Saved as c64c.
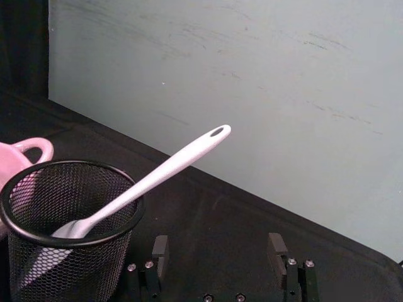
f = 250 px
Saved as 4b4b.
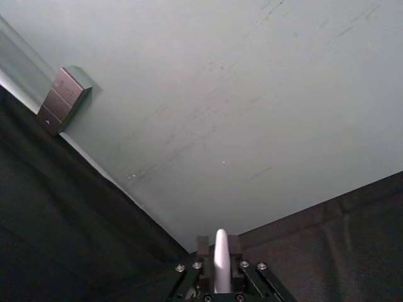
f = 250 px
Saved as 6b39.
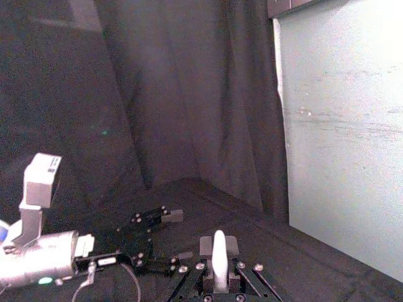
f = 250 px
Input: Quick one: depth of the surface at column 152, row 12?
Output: 0.697 metres
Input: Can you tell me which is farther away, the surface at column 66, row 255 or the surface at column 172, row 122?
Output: the surface at column 172, row 122
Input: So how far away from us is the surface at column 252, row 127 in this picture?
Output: 0.851 metres
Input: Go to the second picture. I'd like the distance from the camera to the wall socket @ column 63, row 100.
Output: 0.787 metres
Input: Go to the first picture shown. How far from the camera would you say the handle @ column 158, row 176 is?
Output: 0.184 metres
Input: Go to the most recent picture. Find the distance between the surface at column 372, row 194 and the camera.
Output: 0.657 metres
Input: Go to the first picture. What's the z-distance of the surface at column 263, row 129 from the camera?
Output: 0.701 metres
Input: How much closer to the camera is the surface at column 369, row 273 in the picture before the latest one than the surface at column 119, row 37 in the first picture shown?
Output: 0.481 metres
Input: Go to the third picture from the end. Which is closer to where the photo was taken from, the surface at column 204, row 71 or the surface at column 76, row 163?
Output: the surface at column 76, row 163
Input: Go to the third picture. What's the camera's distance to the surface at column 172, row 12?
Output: 0.711 metres
